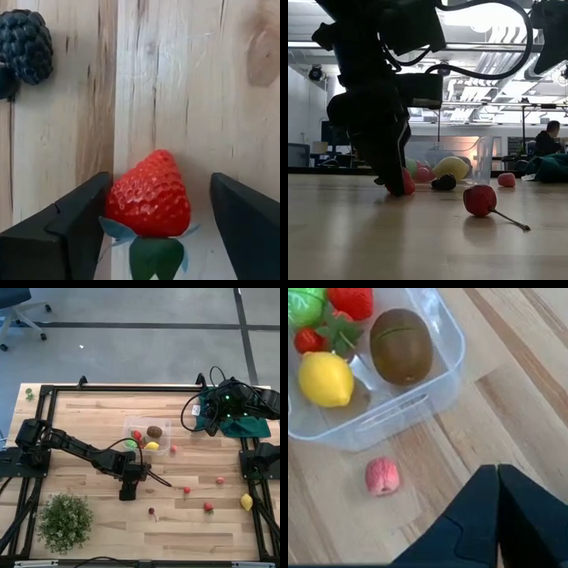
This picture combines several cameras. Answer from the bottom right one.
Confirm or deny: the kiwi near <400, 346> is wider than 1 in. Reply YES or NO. YES
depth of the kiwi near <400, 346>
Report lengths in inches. 13.1 in
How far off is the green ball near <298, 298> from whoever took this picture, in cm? 35.5 cm
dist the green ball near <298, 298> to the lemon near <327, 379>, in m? 0.083 m
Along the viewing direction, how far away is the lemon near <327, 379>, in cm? 33.7 cm
